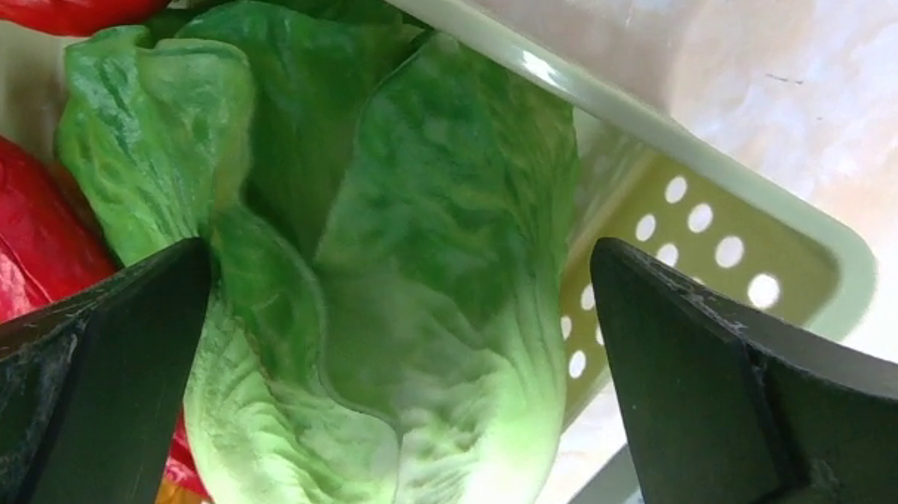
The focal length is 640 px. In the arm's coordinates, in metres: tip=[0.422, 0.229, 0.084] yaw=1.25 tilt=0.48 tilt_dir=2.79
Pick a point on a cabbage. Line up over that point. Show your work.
Cabbage: pixel (375, 392)
Where the gripper would land: (399, 246)
Offset right in the picture ≈ -0.006 m
Offset up in the picture ≈ -0.023 m
Picture right, in the arm's axes = (cos(yaw), sin(yaw)) = (cos(1.25), sin(1.25)) = (0.315, 0.949)
Picture up, in the arm's axes = (-sin(yaw), cos(yaw)) = (-0.949, 0.315)
Move = offset right * picture right + offset up * picture up = -0.006 * (0.315, 0.949) + (-0.023) * (-0.949, 0.315) = (0.020, -0.013) m
Goal = tip + move = (0.422, 0.229) + (0.020, -0.013) = (0.442, 0.216) m
Length of the move = sqrt(0.020^2 + (-0.013)^2) = 0.024 m
Lined up to begin with (within 0.02 m)? 0.024 >= 0.02, so no
